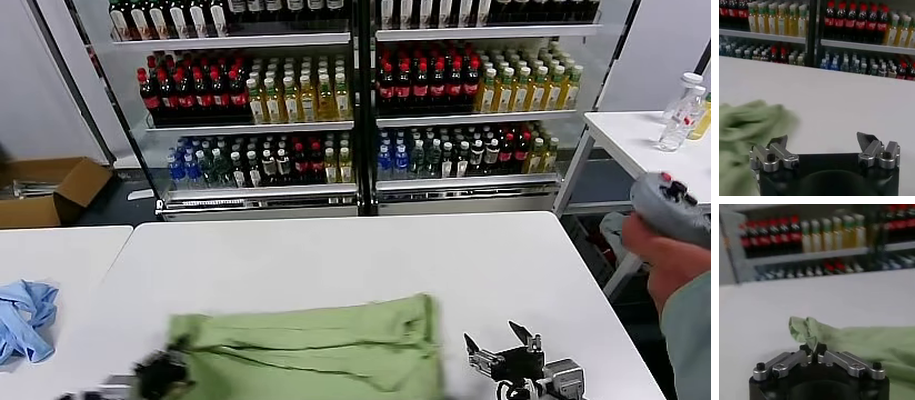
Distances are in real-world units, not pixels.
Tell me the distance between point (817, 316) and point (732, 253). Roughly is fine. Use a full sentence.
Between point (817, 316) and point (732, 253), the distance is 1120 millimetres.
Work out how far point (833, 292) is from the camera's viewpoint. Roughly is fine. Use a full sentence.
The distance between the lens and point (833, 292) is 477 millimetres.
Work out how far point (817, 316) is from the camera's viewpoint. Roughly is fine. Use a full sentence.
The scene depth at point (817, 316) is 383 millimetres.
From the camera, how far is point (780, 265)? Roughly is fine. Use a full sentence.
The distance from the camera to point (780, 265) is 1489 millimetres.
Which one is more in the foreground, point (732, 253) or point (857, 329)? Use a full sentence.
Comparing point (732, 253) and point (857, 329), the smaller distance from the camera belongs to point (857, 329).
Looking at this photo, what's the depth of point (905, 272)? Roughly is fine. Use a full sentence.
Point (905, 272) appears at a camera distance of 559 millimetres.
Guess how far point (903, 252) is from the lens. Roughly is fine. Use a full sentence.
The camera's distance to point (903, 252) comes out to 1477 millimetres.
